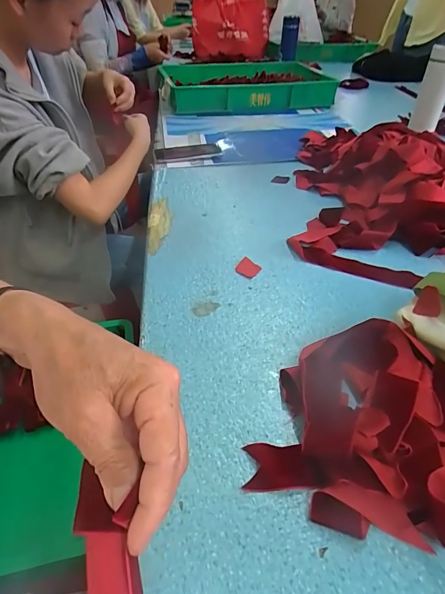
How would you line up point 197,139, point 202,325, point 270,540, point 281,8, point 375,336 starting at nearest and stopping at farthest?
1. point 270,540
2. point 375,336
3. point 202,325
4. point 197,139
5. point 281,8

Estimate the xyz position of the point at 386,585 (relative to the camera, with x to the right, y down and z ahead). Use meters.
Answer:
(0.115, 0.201, 0.255)

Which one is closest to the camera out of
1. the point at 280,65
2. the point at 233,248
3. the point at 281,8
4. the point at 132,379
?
the point at 132,379

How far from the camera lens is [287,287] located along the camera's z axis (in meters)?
0.505

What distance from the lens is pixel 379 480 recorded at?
11.39 inches

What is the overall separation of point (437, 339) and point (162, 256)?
379 millimetres

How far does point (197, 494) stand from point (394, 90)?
1.728 metres

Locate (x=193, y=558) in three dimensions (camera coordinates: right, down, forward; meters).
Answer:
(-0.021, 0.189, 0.265)

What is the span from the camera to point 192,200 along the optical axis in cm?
70.8

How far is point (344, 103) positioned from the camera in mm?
1497

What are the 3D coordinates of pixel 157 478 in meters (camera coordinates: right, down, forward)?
(-0.031, 0.087, 0.175)

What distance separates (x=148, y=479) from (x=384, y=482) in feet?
0.679

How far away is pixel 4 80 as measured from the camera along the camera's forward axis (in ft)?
1.911

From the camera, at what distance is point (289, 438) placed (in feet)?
1.107

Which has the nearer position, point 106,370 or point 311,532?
point 106,370

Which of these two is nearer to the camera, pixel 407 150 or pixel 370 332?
pixel 370 332

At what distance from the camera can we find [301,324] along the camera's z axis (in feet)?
1.483

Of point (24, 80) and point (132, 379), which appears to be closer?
point (132, 379)

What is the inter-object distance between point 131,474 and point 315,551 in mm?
172

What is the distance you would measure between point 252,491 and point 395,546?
0.111m

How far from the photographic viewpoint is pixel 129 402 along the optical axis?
187 mm

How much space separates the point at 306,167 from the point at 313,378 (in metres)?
0.599

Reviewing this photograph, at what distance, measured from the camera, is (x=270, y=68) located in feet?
4.205
